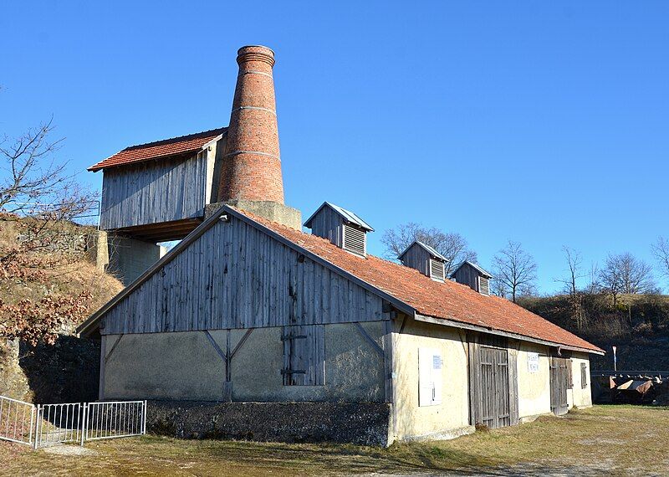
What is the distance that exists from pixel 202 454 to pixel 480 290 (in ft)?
61.1

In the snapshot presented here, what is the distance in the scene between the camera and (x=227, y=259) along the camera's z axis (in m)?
17.5

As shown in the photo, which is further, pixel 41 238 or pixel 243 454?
pixel 41 238

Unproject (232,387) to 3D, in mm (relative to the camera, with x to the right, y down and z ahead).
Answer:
(-2563, 3734, 16875)

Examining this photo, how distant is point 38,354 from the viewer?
2097 centimetres

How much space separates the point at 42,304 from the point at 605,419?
64.5ft

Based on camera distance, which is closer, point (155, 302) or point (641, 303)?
point (155, 302)

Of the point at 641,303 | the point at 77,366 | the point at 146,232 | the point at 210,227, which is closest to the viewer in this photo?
the point at 210,227

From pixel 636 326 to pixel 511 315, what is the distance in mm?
28414

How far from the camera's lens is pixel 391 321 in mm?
14875

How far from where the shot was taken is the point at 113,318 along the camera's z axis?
1922cm

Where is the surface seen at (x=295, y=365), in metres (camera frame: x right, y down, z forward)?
(-0.93, 3.02, 16.09)

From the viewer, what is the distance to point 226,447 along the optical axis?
1530cm

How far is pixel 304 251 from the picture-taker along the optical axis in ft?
52.7

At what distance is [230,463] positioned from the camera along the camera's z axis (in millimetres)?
13211

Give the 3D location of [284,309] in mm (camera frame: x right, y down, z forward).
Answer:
(-1213, 1722, 16438)

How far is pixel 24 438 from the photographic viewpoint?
1507cm

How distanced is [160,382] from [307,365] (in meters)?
4.68

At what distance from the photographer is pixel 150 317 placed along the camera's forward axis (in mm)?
18547

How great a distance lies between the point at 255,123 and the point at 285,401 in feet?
45.4

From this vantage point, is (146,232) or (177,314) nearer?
(177,314)

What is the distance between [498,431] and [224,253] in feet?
30.0

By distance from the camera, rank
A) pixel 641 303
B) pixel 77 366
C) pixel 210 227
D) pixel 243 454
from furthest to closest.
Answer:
pixel 641 303 → pixel 77 366 → pixel 210 227 → pixel 243 454
